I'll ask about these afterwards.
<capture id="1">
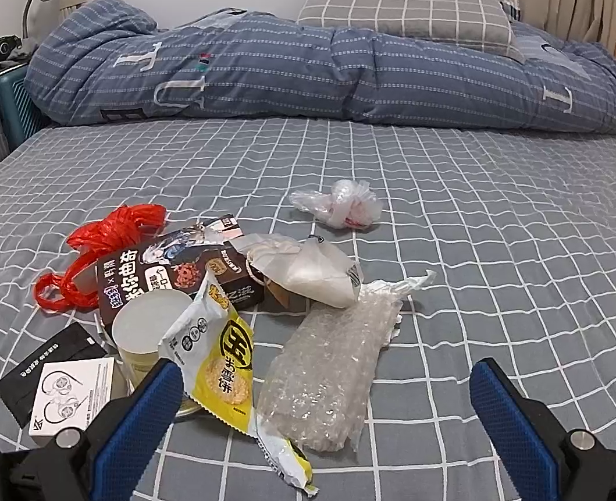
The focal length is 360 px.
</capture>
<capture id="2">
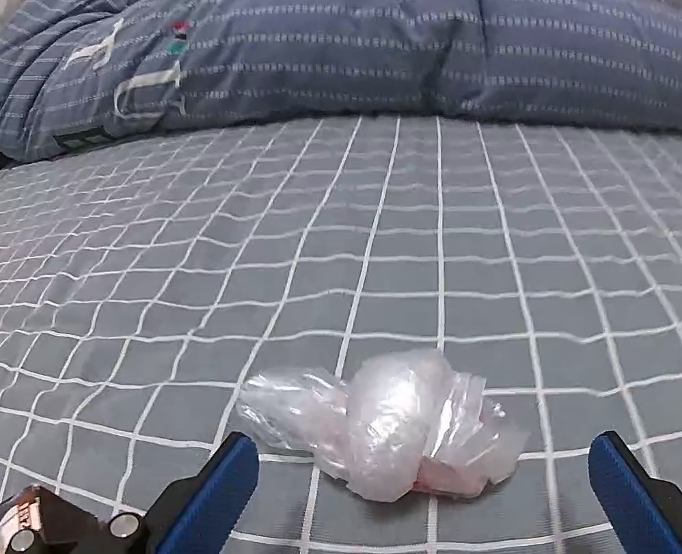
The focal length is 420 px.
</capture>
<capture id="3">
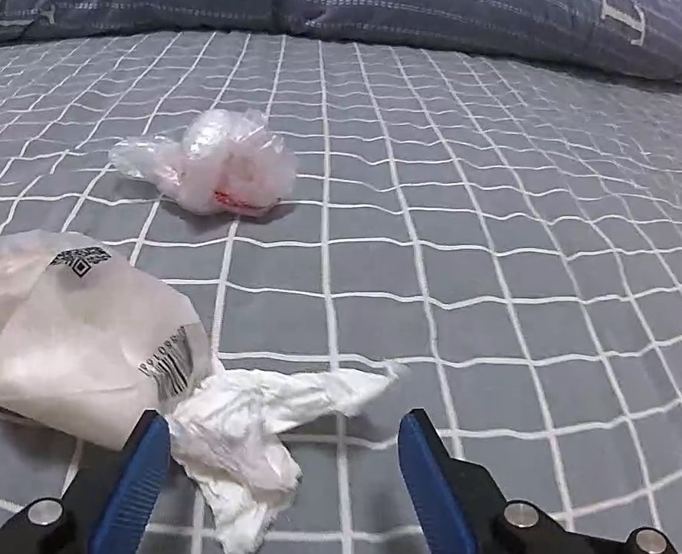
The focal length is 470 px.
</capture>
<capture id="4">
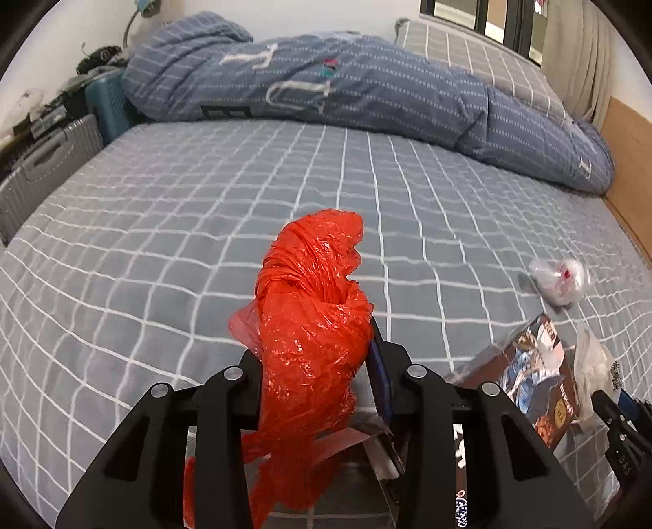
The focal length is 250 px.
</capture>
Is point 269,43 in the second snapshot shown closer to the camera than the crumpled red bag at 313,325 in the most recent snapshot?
no
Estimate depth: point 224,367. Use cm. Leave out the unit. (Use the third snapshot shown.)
18.4
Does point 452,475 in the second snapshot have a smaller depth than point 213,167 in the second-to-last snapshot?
yes
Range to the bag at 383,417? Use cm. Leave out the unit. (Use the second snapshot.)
12.4
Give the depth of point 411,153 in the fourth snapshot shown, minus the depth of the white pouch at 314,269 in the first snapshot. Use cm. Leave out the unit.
17.1
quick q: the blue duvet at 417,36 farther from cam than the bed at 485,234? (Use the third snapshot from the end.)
yes
